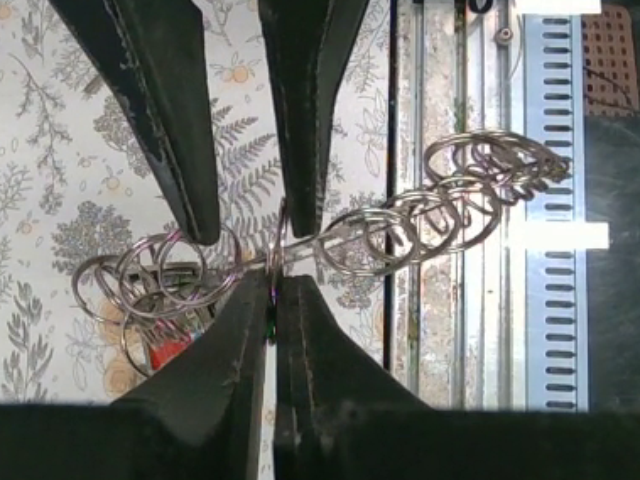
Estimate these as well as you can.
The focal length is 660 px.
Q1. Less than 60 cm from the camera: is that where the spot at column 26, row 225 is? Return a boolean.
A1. true

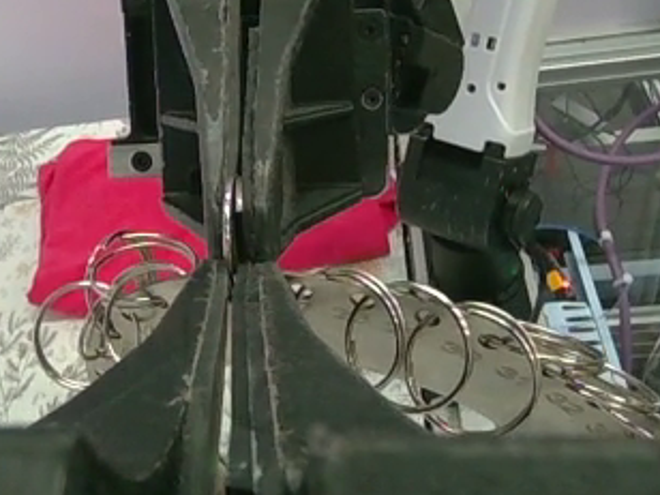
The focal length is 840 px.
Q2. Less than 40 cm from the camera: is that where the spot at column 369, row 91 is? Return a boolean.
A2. true

